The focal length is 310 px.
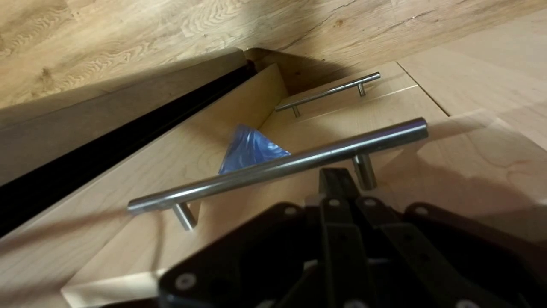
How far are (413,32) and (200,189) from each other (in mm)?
821

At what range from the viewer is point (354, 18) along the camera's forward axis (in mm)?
837

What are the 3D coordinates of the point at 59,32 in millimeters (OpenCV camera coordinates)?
(-710, -401, 1030)

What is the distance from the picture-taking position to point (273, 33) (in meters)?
0.89

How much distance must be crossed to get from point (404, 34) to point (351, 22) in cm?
14.3

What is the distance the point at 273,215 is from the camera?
11.7cm

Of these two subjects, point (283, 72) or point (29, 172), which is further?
point (283, 72)

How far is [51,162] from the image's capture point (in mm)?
282

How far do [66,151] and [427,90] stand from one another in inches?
18.81

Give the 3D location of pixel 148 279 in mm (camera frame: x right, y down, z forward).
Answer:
(-80, 78, 197)

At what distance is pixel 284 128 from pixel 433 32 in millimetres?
534

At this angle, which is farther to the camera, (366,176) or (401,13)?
(401,13)

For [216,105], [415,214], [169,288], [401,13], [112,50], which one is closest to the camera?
[169,288]

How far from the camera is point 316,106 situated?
624 mm

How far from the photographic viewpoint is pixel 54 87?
1116 millimetres

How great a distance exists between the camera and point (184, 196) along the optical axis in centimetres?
20.4

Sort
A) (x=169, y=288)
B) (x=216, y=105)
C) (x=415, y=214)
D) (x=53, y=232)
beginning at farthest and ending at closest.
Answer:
(x=216, y=105) → (x=53, y=232) → (x=415, y=214) → (x=169, y=288)

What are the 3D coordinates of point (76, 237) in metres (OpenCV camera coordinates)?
(-0.146, 0.061, 0.231)

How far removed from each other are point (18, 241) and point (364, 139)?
0.724 feet

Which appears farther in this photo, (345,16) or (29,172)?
(345,16)

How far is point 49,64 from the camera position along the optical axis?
1.08 metres

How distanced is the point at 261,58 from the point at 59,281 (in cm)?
81.5

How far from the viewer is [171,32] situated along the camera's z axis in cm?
95.2
